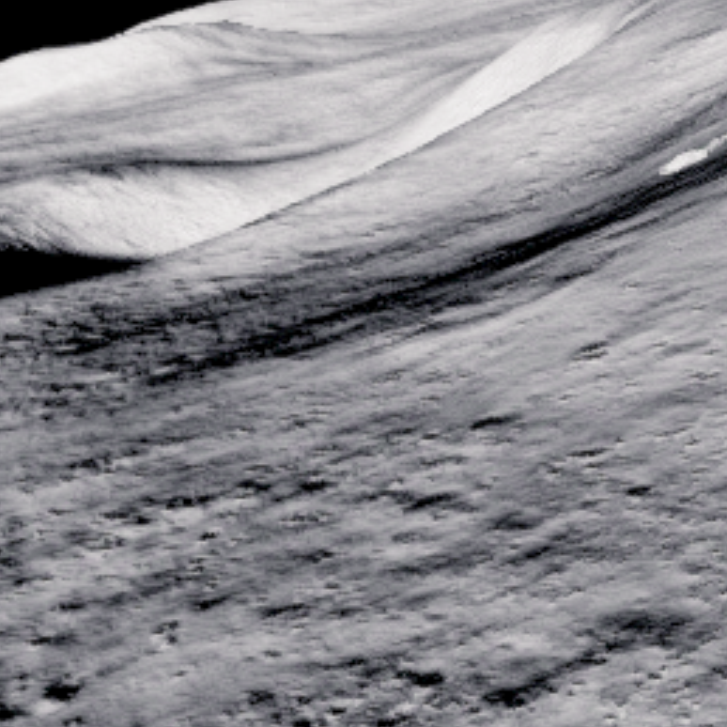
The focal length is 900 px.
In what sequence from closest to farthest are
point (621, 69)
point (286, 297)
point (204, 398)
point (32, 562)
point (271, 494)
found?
point (271, 494)
point (32, 562)
point (204, 398)
point (286, 297)
point (621, 69)

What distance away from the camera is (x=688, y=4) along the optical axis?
72.9 meters

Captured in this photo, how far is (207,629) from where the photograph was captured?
581 inches

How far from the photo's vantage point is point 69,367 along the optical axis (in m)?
43.4

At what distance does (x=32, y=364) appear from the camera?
151 ft

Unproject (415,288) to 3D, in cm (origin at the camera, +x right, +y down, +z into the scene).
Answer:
(219, -266, 3570)

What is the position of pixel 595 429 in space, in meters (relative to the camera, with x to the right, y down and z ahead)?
(4.01, 1.12, 15.23)

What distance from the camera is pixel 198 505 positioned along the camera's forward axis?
20.3m

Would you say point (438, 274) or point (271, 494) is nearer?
point (271, 494)

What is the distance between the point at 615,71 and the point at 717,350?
175 ft

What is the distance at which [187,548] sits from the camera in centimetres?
1830

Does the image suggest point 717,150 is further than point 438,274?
No

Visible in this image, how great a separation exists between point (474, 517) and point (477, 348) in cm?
872

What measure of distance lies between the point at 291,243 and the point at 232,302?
36.2 feet

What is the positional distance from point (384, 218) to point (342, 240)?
333 centimetres

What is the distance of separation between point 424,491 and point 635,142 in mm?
37361

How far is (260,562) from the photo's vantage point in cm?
1629

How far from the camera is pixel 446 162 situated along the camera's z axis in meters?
63.7

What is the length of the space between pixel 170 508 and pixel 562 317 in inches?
387

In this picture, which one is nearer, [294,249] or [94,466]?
[94,466]

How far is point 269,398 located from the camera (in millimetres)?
26701

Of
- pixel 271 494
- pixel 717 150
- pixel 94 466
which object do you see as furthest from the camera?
pixel 717 150

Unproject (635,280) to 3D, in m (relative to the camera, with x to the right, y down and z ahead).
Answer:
(6.48, -1.98, 21.28)
